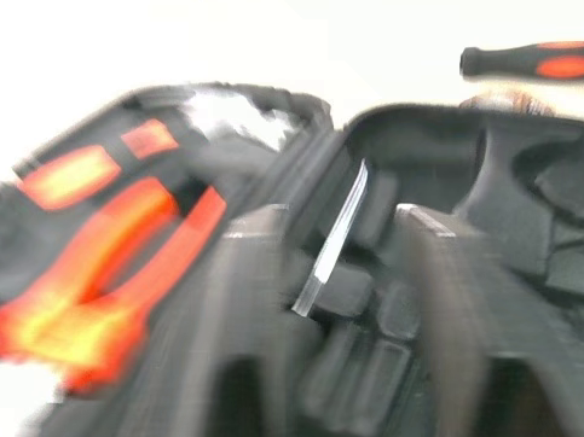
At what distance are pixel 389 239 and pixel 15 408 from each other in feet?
0.415

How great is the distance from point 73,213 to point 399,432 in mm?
146

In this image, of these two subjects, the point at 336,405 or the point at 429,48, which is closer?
the point at 336,405

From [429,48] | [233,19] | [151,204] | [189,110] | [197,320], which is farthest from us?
[233,19]

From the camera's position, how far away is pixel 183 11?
47.3cm

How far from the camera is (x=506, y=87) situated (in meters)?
0.284

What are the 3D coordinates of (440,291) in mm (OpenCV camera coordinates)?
(23, 11, 72)

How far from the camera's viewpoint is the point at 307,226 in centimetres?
17.6

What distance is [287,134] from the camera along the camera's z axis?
22.5cm

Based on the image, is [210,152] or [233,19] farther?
[233,19]

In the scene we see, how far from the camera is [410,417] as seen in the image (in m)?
0.127

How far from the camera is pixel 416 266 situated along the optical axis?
86mm

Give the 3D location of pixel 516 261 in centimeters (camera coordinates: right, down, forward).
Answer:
(7.6, 1.5, 16.0)

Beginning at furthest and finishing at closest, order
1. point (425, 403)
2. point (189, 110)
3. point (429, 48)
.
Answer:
point (429, 48), point (189, 110), point (425, 403)

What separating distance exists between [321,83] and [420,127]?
11.3 centimetres

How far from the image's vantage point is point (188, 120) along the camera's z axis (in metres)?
0.244

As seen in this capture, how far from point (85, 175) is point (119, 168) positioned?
15mm

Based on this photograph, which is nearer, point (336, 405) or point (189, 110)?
point (336, 405)

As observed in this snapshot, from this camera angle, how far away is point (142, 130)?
0.784ft

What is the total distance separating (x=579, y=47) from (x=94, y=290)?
0.292m

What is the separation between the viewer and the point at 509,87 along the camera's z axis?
11.15 inches

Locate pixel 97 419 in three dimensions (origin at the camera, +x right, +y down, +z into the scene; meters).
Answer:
(-0.050, 0.052, 0.126)

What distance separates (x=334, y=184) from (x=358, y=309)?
62 mm
